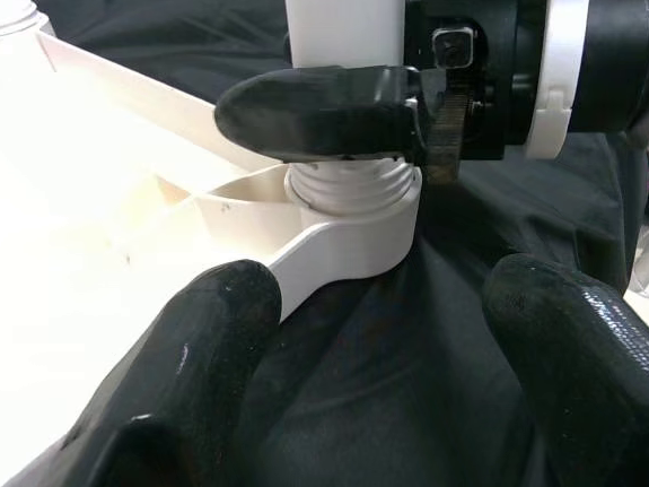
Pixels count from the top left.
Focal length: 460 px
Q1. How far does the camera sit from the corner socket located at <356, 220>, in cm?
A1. Around 16.4 cm

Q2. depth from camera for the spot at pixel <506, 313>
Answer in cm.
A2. Around 9.0 cm

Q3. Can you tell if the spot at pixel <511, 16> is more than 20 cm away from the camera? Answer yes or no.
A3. No

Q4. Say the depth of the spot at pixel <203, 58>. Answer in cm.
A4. Around 31.8 cm

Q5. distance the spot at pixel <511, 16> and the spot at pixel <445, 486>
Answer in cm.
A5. Around 13.2 cm

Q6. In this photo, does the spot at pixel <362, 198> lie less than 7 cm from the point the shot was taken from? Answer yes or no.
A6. No

